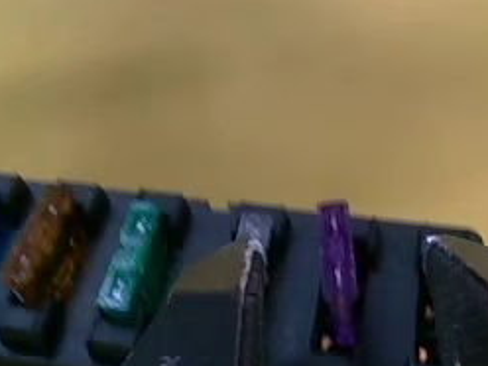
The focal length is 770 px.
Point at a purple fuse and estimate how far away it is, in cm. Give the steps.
Location: (341, 292)
Opposite edges: (337, 201), (341, 347)
Size in pixels = √((341 − 337)² + (347 − 201)²) = 146 px
Real size ≈ 2.3 cm
Depth = focal length × real size / size in pixels = 770 × 2.3 / 146 = 12.1 cm
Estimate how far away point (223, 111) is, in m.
0.173
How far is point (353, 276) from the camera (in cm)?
11.7
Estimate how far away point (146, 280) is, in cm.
12.0
